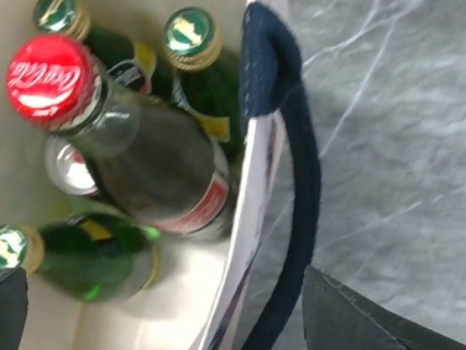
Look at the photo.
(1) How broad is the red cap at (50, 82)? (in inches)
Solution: Probably around 1.0 in.
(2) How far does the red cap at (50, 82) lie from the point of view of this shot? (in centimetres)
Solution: 13.8 cm, roughly.
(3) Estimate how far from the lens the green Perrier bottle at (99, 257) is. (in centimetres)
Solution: The camera is 30.6 cm from the green Perrier bottle at (99, 257).
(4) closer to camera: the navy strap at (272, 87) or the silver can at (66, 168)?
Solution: Pretty sure it's the navy strap.
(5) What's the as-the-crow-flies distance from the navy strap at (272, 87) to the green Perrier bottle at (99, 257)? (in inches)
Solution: 7.3 in
